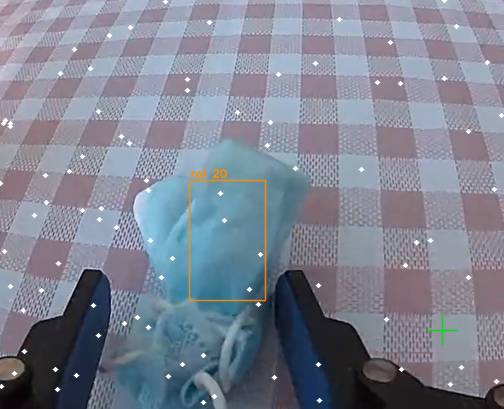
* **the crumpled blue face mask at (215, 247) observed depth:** 10 cm
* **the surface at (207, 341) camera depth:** 10 cm
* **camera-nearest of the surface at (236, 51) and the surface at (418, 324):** The surface at (418, 324)
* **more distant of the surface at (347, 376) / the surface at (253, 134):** The surface at (253, 134)
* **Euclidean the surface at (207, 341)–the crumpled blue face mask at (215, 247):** 2 cm
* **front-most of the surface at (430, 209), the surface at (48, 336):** The surface at (48, 336)
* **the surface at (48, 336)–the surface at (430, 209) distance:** 12 cm
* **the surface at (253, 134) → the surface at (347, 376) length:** 11 cm
